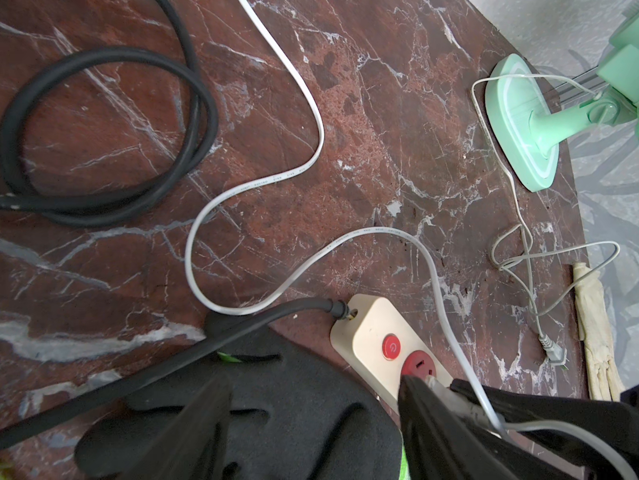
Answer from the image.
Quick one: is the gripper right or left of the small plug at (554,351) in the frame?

left

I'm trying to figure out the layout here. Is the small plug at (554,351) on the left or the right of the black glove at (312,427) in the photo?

right

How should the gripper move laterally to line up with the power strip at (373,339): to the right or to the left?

right

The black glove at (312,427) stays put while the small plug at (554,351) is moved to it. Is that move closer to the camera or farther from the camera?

closer

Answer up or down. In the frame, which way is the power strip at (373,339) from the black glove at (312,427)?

up

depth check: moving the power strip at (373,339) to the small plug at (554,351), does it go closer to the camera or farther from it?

farther

